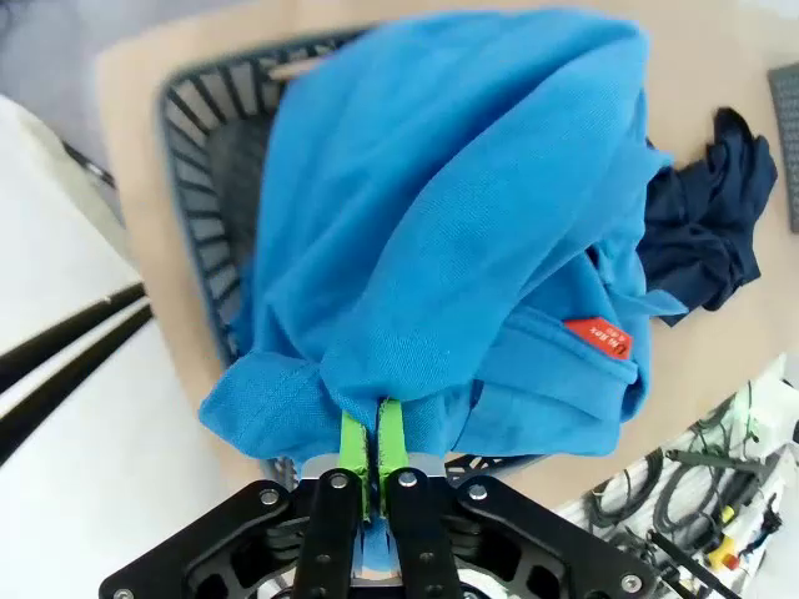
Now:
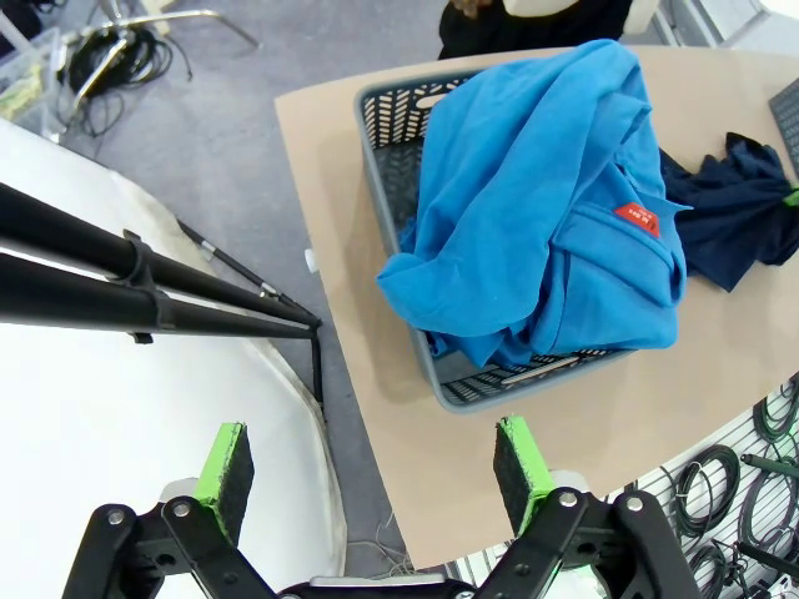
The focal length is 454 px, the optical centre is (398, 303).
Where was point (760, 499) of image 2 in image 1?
[680, 485]
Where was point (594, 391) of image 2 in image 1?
hidden
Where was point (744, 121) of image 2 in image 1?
[738, 93]
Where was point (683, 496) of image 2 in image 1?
[600, 494]
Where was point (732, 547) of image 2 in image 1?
[646, 534]
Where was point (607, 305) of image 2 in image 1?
[529, 431]
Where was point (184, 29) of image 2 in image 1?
out of view
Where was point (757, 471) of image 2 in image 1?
[679, 463]
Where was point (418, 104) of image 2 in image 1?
[272, 73]
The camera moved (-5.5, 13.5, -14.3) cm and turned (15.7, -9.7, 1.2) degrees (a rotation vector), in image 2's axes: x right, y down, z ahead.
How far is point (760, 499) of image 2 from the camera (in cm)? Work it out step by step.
Match in image 1: (680, 485)
Lens distortion: too large to triangulate
Depth by eye ≈ 67.5 cm
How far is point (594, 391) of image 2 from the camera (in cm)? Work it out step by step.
Match in image 1: hidden, so can't triangulate
Depth by eye ≈ 51.1 cm
